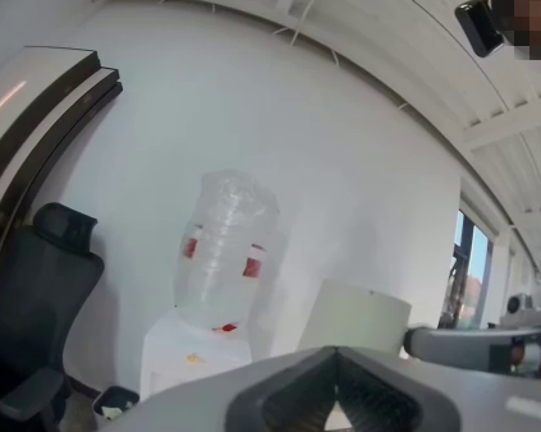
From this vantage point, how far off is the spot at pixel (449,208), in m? That's 1.225 meters.
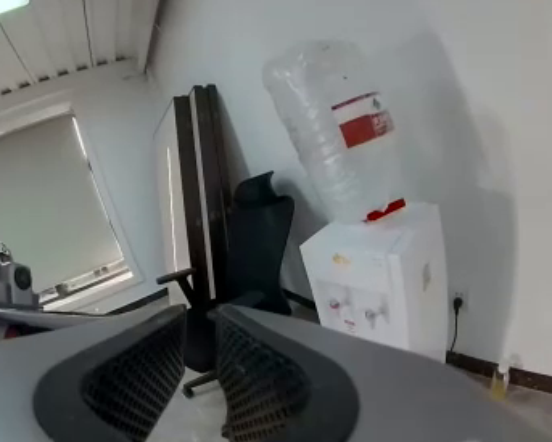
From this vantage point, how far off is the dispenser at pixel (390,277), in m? That's 0.519 meters.
